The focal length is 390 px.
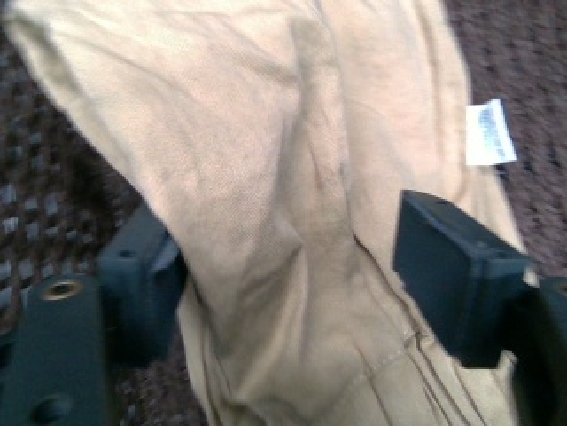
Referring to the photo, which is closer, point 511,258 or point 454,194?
point 511,258

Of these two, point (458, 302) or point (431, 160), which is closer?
point (458, 302)

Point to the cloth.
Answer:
[280,205]

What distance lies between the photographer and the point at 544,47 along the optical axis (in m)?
0.188

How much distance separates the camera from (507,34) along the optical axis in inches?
7.54

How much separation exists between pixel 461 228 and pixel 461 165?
0.109 m

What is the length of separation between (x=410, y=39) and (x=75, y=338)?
7.59 inches

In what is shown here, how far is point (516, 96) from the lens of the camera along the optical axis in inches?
7.34

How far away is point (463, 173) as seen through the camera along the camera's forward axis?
0.593 feet

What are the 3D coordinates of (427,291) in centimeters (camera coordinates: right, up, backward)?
(3.3, -1.8, -9.1)

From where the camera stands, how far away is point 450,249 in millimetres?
82

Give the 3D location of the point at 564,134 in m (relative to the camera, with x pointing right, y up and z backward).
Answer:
(0.129, 0.036, -0.181)

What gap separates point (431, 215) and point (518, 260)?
0.021 meters

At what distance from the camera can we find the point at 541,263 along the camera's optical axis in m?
0.174

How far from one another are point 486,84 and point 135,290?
0.617 feet

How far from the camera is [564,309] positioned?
6.7cm

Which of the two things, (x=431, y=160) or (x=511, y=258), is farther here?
(x=431, y=160)

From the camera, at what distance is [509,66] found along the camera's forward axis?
18.9 cm
